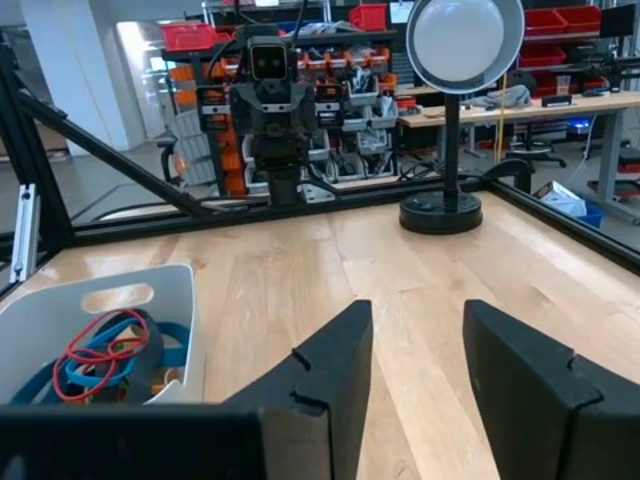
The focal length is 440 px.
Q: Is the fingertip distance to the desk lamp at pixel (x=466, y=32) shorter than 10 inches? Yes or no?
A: No
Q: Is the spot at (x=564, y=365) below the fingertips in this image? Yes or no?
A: Yes
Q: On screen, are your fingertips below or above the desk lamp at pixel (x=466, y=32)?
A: Below
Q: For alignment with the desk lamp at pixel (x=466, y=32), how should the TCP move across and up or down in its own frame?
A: Right: 3.4 inches, up: 4.0 inches
